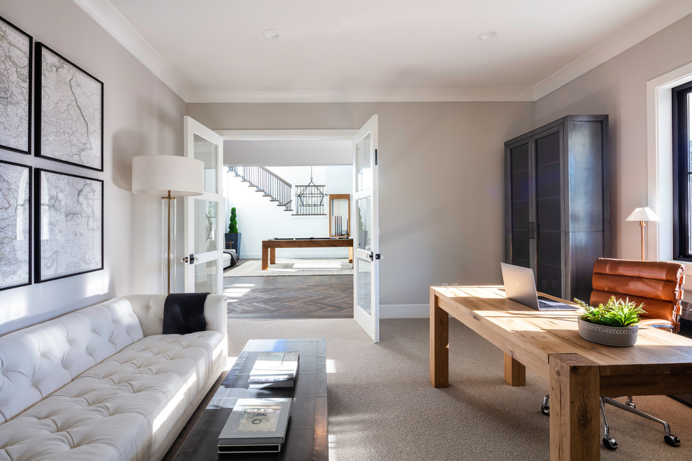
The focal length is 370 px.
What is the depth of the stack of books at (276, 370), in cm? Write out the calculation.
Opposite edges: (250, 371), (297, 371)
True span: about 25.2 cm
Span in the image = 297 - 250 = 47 px
Distance = focal length * true span / span in the image = 370 * 25.2 / 47 = 198.4 cm
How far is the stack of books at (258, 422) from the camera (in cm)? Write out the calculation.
Opposite edges: (223, 427), (287, 427)
True span: about 23.7 cm
Span in the image = 287 - 223 = 64 px
Distance = focal length * true span / span in the image = 370 * 23.7 / 64 = 137.0 cm
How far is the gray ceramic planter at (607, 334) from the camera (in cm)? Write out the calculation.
Opposite edges: (578, 330), (637, 337)
True span: about 22.3 cm
Span in the image = sqrt((637 - 578)^2 + (337 - 330)^2) = 59 px
Distance = focal length * true span / span in the image = 370 * 22.3 / 59 = 139.8 cm
